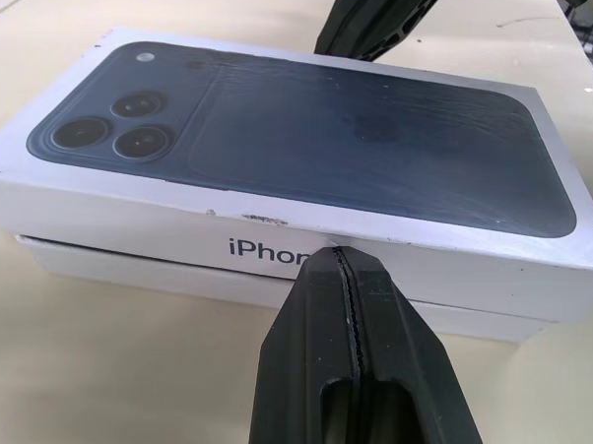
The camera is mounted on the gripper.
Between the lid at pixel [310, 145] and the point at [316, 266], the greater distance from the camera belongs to the lid at pixel [310, 145].
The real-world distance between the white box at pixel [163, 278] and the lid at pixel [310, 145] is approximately 6.3 cm.
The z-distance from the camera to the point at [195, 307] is 12.9 cm.
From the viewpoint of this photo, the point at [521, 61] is 26.8 cm away.
